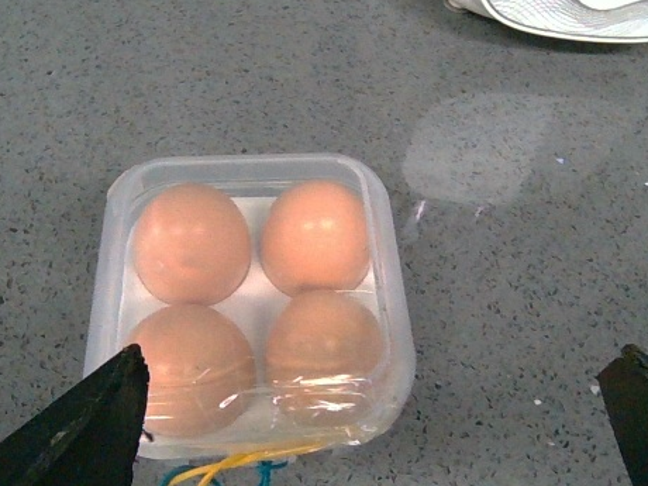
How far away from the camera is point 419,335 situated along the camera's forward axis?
23.7cm

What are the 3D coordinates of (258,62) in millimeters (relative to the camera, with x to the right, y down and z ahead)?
(-36, -100, 313)

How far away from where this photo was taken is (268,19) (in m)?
0.334

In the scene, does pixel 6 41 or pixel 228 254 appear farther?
pixel 6 41

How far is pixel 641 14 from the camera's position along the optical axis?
30.9 cm

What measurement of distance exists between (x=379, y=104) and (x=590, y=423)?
18.6 centimetres

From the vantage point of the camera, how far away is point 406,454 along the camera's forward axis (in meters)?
0.211

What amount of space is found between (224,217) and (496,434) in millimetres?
134

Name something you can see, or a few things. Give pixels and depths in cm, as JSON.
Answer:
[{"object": "brown egg", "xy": [193, 241], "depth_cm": 18.0}]

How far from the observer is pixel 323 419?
6.81 inches

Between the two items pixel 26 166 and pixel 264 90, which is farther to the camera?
pixel 264 90

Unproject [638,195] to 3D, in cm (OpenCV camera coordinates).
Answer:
(16.5, -2.5, 29.3)

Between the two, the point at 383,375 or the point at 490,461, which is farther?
the point at 490,461

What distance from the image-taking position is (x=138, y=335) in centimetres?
16.5

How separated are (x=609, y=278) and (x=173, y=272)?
20.2cm

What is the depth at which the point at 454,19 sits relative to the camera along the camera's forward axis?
355 millimetres

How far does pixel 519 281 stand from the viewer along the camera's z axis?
0.843 feet

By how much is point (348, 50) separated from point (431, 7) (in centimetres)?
7.3
